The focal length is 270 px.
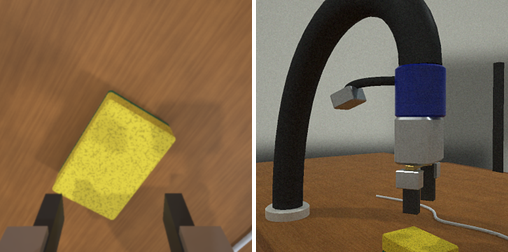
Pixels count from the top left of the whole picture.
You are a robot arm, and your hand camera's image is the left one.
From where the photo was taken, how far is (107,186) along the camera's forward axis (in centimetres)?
22.8

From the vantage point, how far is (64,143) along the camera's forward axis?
0.25 meters

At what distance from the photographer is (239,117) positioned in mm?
242

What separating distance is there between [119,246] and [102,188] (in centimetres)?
10.3

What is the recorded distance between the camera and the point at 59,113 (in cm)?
23.5

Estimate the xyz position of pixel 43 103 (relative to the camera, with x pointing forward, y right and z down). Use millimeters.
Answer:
(231, -72, -20)

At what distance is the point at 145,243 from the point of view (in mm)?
293

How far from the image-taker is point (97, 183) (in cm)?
22.6

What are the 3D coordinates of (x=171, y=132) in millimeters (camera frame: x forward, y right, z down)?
(220, 36, 5)

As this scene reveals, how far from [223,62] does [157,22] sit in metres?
0.06

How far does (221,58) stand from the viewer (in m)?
0.22

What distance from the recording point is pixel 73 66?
0.22m

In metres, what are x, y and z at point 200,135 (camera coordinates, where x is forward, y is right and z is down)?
(0.247, 0.067, 0.009)

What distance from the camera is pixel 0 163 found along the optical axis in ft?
0.83
